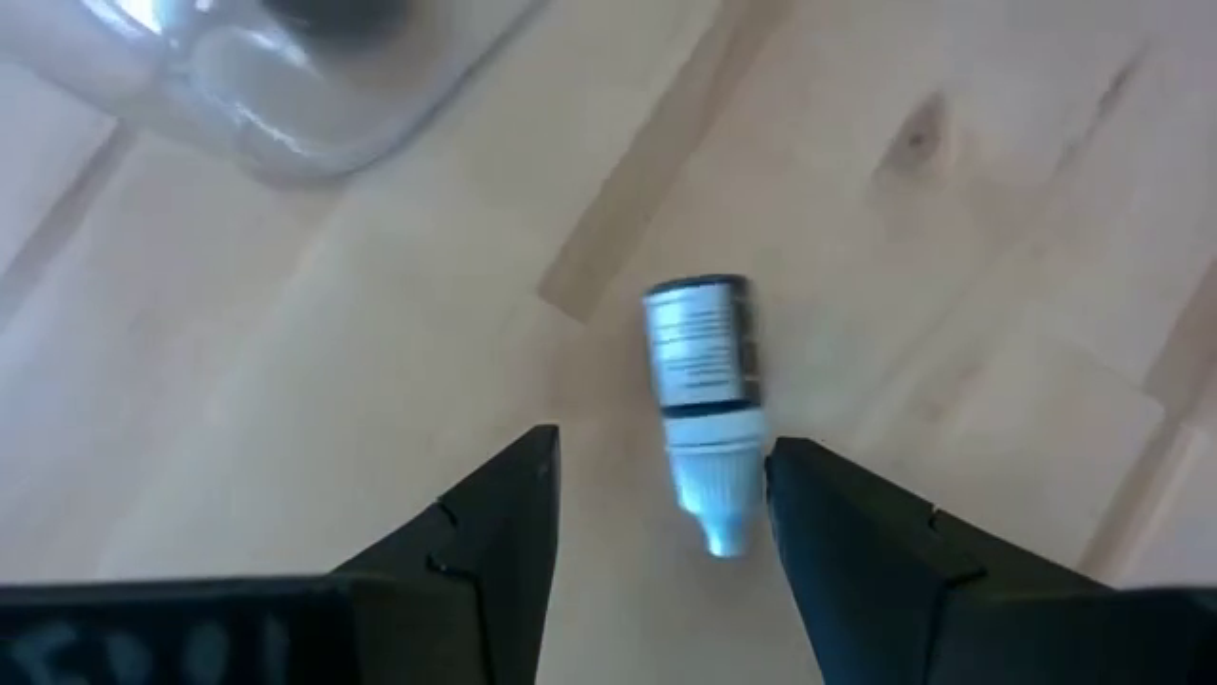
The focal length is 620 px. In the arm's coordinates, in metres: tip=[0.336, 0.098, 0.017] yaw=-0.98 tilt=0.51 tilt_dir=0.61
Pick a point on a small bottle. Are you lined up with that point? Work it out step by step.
Small bottle: pixel (698, 307)
Going straight down, the gripper lands at: (670, 456)
Error right in the image ≈ 0.005 m
Error up in the image ≈ 0.026 m
Image right, in the arm's axes = (cos(yaw), sin(yaw)) = (cos(-0.98), sin(-0.98)) = (0.557, -0.830)
Image up, in the arm's axes = (-sin(yaw), cos(yaw)) = (0.830, 0.557)
Move = error right · image right + error up · image up = 0.005 · (0.557, -0.830) + 0.026 · (0.830, 0.557) = (0.024, 0.010) m
Target = tip + move = (0.336, 0.098) + (0.024, 0.010) = (0.360, 0.108) m
Distance to move = √(0.024² + 0.010²) = 0.026 m
Lined up (within 0.02 m)? 0.026 ≥ 0.02, so no
